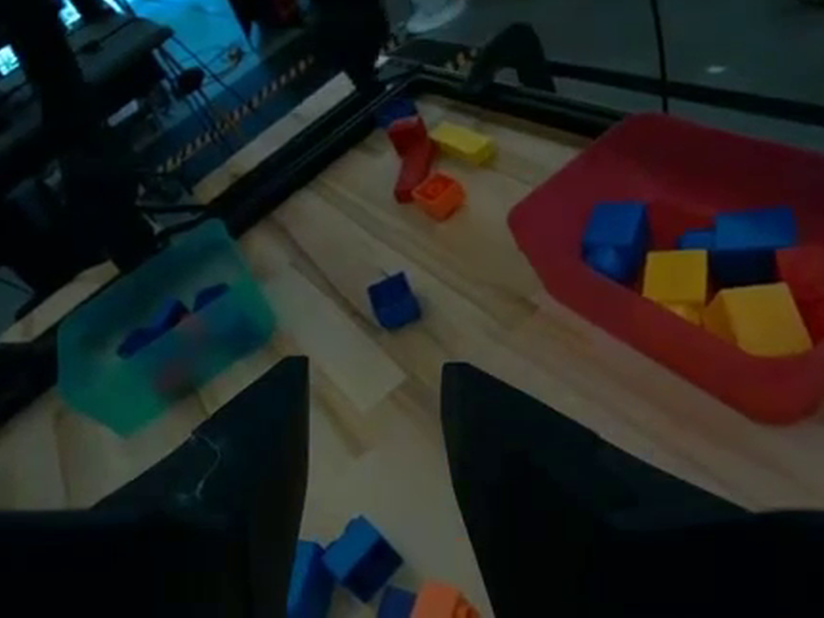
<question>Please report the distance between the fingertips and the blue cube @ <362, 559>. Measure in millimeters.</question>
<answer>249mm</answer>
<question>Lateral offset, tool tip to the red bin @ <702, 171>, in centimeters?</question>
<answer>right: 22.9cm</answer>
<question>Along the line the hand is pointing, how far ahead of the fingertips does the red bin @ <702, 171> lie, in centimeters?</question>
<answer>29.2cm</answer>
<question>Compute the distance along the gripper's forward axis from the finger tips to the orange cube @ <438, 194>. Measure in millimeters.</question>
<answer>423mm</answer>
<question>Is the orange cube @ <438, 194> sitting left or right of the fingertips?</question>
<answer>right</answer>
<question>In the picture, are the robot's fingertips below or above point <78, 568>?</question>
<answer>above</answer>
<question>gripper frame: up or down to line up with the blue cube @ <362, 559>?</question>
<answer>down</answer>
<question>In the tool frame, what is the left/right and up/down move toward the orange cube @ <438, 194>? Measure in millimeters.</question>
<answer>right: 87mm / down: 64mm</answer>
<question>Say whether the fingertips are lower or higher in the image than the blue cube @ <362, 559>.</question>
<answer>higher</answer>
